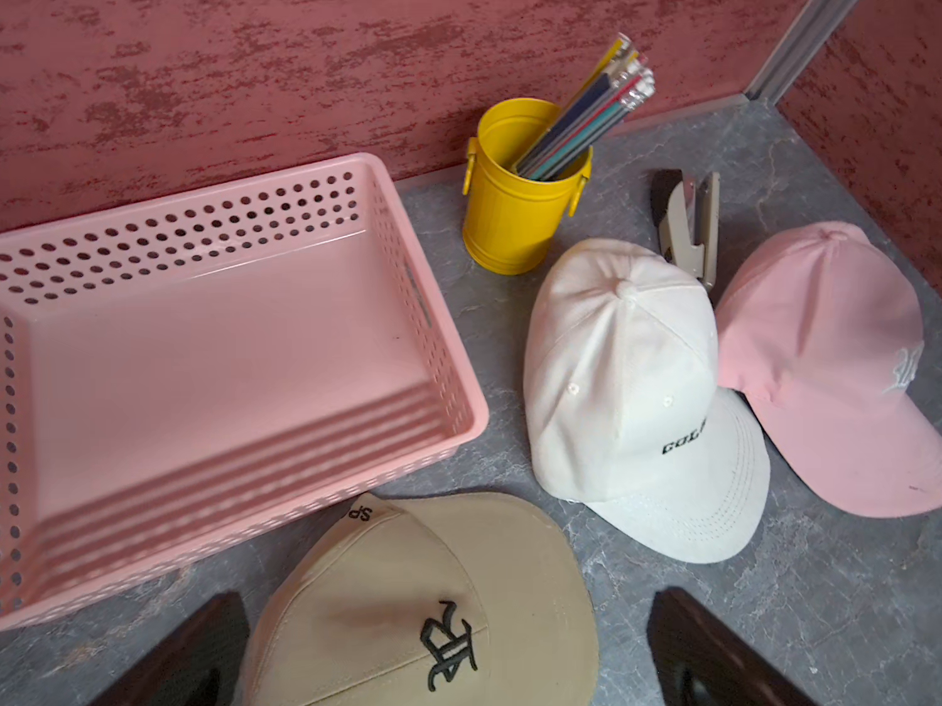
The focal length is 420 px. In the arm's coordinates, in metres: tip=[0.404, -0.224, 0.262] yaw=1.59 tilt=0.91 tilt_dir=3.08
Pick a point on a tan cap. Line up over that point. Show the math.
Tan cap: at (404, 615)
Going straight down, the gripper lands at: (418, 592)
Offset right in the image ≈ -0.009 m
Offset up in the image ≈ -0.011 m
Image right, in the arm's axes = (cos(yaw), sin(yaw)) = (cos(1.59), sin(1.59)) = (-0.019, 1.000)
Image up, in the arm's axes = (-sin(yaw), cos(yaw)) = (-1.000, -0.019)
Move = offset right × image right + offset up × image up = -0.009 × (-0.019, 1.000) + (-0.011) × (-1.000, -0.019) = (0.011, -0.009) m
Goal = tip + move = (0.404, -0.224) + (0.011, -0.009) = (0.415, -0.233) m
Length of the move = √(0.011² + (-0.009)²) = 0.014 m
Already lined up (within 0.02 m)? 0.014 < 0.02, so yes
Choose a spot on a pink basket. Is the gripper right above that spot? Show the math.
Pink basket: at (455, 402)
Going straight down, the gripper lands at: (418, 592)
Offset right in the image ≈ 0.025 m
Offset up in the image ≈ 0.125 m
Image right, in the arm's axes = (cos(yaw), sin(yaw)) = (cos(1.59), sin(1.59)) = (-0.019, 1.000)
Image up, in the arm's axes = (-sin(yaw), cos(yaw)) = (-1.000, -0.019)
Move = offset right × image right + offset up × image up = 0.025 × (-0.019, 1.000) + 0.125 × (-1.000, -0.019) = (-0.125, 0.023) m
Goal = tip + move = (0.404, -0.224) + (-0.125, 0.023) = (0.279, -0.201) m
Length of the move = √((-0.125)² + 0.023²) = 0.127 m
Lined up (within 0.02 m)? 0.127 ≥ 0.02, so no
